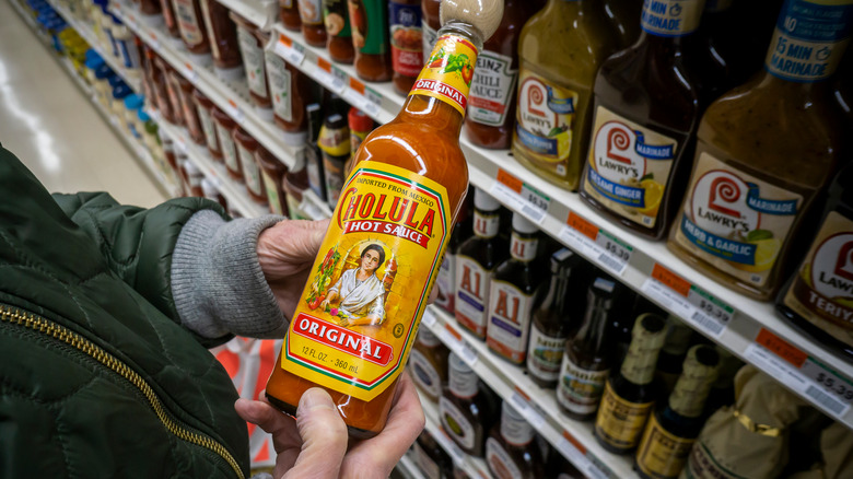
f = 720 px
Q1. would the yellow label near [369, 282] be more than 4 inches across
A1. no

Q2. I'm curious how long the bottle neck near [444, 81] is. In inches, please.
A2. 2.2 inches

Q3. check: width of the gray knit sweater sleeve near [224, 279] < 1.8 inches?
A3. no

